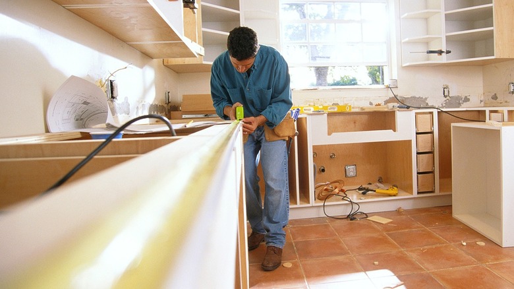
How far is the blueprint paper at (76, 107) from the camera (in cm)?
126.1
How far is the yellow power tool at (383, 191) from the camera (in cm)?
297.3
